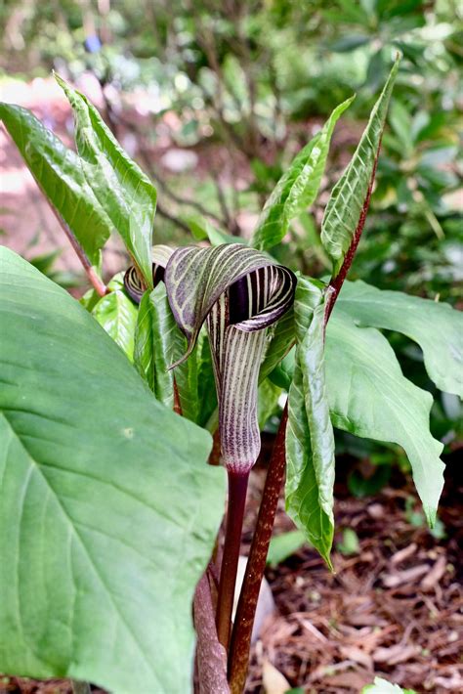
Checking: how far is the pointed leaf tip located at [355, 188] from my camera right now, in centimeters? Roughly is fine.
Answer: 44cm
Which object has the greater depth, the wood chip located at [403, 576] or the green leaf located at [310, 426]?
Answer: the wood chip
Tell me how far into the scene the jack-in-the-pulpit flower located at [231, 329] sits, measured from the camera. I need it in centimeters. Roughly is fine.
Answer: 44cm
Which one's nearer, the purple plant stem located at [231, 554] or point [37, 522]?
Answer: point [37, 522]
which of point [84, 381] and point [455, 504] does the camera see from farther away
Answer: point [455, 504]
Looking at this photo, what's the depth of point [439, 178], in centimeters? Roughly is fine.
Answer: 98cm
